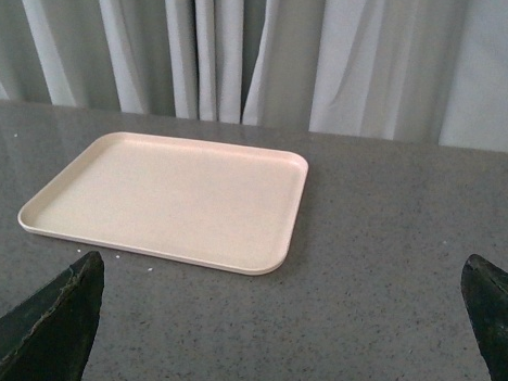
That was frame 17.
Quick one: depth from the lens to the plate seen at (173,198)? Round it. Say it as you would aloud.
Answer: Fifty-three centimetres.
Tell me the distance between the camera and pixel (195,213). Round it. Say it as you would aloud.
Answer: Fifty centimetres.
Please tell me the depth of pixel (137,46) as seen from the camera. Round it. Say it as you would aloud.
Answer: Sixty-seven centimetres.
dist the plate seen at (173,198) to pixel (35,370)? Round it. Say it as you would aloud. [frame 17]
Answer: Forty-six centimetres.
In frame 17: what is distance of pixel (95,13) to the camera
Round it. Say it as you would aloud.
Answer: Sixty-six centimetres.
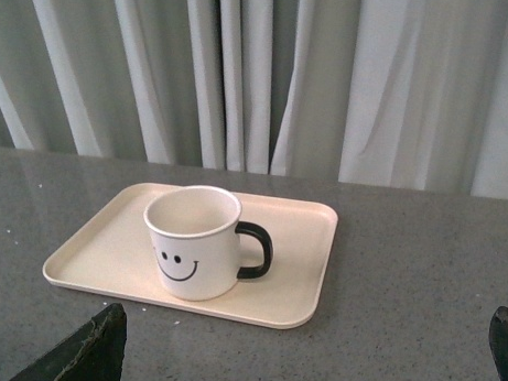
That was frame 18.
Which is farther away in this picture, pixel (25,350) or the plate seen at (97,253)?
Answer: The plate seen at (97,253).
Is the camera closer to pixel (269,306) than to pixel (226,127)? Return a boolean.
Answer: True
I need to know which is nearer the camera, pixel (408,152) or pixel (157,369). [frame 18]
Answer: Pixel (157,369).
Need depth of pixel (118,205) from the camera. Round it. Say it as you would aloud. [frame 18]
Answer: Sixty-two centimetres.
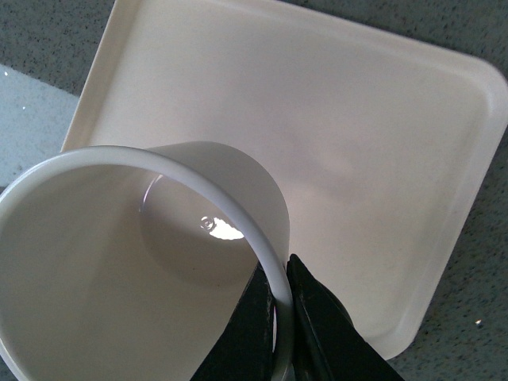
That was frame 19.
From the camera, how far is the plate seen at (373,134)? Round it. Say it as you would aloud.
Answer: Twenty-three centimetres.
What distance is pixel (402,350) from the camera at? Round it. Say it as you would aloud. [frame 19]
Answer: Twenty-two centimetres.
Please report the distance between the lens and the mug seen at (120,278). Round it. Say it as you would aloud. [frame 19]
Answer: Fourteen centimetres.
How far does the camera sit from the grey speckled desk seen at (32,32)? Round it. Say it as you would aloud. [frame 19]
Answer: Twenty-nine centimetres.
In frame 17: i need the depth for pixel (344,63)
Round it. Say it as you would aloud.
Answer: Fifty-seven centimetres.
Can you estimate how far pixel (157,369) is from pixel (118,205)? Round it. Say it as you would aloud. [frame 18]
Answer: Thirty centimetres.
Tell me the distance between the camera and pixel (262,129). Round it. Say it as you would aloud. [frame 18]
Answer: Sixty-six centimetres.
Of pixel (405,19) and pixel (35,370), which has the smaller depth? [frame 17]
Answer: Pixel (35,370).
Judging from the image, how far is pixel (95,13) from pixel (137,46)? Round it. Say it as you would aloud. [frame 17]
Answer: Eight centimetres.
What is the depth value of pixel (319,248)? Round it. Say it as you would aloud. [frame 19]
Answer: Twenty-three centimetres.
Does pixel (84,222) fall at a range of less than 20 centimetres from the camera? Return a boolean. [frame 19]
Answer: True
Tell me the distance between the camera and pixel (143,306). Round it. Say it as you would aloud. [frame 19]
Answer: Fourteen centimetres.
